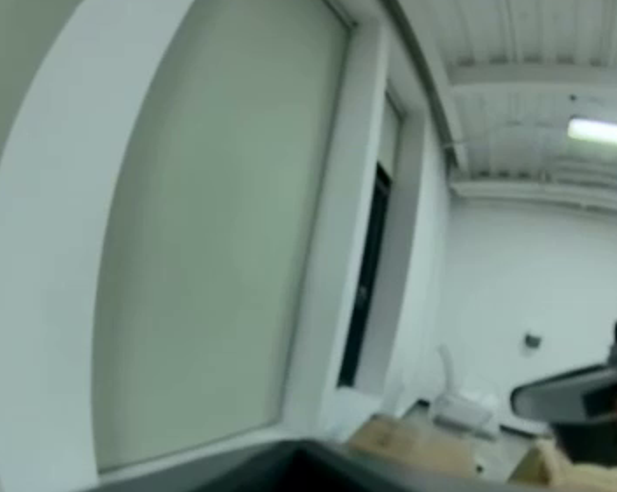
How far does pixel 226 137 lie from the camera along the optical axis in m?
0.801

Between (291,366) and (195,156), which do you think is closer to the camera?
(195,156)

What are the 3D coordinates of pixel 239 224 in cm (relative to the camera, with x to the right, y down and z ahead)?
(-22.0, -7.2, 84.4)

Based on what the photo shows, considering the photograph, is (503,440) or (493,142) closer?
(503,440)

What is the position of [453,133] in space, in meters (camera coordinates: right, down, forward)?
(1.261, -1.037, 2.213)

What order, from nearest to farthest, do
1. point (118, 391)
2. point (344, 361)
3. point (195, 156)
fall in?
point (118, 391), point (195, 156), point (344, 361)

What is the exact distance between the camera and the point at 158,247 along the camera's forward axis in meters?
0.636

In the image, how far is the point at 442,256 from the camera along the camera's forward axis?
2724mm

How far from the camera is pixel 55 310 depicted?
326mm

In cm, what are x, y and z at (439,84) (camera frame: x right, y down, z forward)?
(91.6, -118.7, 174.5)

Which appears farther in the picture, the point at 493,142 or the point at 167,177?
the point at 493,142

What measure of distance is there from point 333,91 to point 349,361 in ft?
5.313

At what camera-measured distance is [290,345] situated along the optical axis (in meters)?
1.048

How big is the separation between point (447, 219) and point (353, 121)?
218.0 cm

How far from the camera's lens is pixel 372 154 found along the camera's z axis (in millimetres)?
1148

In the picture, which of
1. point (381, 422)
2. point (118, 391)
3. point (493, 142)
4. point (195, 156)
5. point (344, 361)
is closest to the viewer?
point (118, 391)

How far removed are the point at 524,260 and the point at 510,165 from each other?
1.048m

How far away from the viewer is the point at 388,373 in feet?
5.210

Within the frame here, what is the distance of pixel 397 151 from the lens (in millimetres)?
1961

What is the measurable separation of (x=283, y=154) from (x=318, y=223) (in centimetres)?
31.4

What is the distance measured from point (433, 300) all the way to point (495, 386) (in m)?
1.169

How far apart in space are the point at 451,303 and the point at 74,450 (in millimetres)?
3189

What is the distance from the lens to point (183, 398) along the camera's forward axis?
65.9 centimetres
